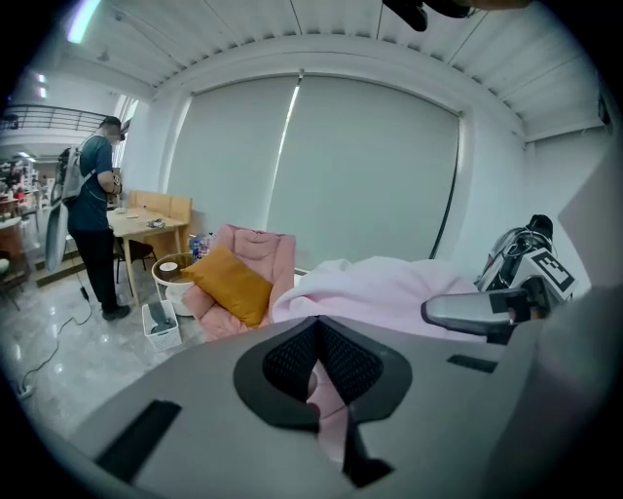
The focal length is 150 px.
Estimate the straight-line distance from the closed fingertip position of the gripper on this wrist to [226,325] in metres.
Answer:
0.836

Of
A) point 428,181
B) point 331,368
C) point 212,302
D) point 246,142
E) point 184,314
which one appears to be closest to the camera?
point 331,368

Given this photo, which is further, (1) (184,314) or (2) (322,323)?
(1) (184,314)

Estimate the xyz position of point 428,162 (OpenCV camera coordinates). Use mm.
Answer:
(1108, -814, 1074)

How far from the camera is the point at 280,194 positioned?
53.08 inches

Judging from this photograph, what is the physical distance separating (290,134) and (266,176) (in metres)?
0.475

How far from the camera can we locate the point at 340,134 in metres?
1.143

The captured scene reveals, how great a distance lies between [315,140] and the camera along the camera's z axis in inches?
46.79

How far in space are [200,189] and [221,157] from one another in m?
0.488

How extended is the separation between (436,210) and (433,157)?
52.1 cm

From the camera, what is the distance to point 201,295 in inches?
26.79

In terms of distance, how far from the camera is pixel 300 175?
50.49 inches

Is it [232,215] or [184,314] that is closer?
[184,314]

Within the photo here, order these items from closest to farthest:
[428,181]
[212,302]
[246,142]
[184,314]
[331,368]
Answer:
[331,368] → [212,302] → [184,314] → [428,181] → [246,142]

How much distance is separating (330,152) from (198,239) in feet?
5.781

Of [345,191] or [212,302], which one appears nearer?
[212,302]

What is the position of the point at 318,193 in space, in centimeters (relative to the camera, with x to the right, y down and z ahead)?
(5.5, -49.1, 129.4)

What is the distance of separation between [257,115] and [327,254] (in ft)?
5.470

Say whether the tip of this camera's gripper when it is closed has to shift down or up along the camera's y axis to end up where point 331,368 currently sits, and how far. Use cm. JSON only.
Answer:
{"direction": "down", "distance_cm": 3.4}

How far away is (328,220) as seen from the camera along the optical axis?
1.337m

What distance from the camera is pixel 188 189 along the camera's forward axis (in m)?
1.520

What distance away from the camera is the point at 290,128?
3.909 ft

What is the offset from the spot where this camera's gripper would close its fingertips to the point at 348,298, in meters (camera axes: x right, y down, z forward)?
(0.026, -0.003, 0.028)

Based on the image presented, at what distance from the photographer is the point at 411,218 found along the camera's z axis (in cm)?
122.3

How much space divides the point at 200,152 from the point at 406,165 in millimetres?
2339

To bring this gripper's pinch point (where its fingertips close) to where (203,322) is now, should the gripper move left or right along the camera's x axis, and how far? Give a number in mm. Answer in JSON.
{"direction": "left", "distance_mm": 604}

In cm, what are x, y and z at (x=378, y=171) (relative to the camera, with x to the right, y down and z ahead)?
(58.7, -68.7, 117.4)
